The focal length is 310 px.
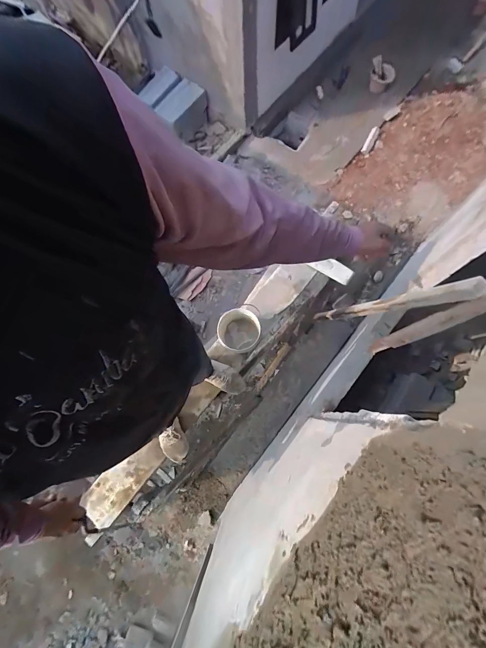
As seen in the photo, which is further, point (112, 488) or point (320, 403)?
point (320, 403)

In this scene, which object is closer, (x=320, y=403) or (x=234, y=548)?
(x=234, y=548)

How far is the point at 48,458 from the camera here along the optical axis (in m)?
0.28

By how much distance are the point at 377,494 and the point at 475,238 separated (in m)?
1.48

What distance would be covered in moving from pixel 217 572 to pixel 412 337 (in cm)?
152.9

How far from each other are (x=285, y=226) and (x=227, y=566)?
5.899ft

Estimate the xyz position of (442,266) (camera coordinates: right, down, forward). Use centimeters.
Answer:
(119.9, -34.6, 185.7)

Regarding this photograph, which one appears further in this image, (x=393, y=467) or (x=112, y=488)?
(x=112, y=488)

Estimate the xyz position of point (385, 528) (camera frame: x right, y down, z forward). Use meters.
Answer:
(0.244, 0.350, 0.529)

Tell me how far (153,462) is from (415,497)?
115.9 centimetres

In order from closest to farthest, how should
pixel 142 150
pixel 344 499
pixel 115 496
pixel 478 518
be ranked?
pixel 142 150
pixel 478 518
pixel 344 499
pixel 115 496

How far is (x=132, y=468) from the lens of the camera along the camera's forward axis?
4.466 ft

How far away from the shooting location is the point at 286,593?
2.196 ft

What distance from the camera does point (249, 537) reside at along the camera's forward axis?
183.1 cm

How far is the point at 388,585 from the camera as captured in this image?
0.44m

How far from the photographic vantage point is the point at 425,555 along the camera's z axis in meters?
0.41

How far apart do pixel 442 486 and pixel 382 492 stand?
169mm

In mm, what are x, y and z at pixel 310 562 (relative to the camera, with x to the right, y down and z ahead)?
(149, 530, 686)

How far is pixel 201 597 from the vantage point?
4.534 ft

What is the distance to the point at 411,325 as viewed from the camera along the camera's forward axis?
5.064 ft

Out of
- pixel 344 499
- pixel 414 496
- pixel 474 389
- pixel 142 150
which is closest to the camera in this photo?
pixel 142 150

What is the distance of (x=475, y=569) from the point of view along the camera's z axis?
34.3 cm

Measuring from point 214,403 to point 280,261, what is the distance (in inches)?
41.47
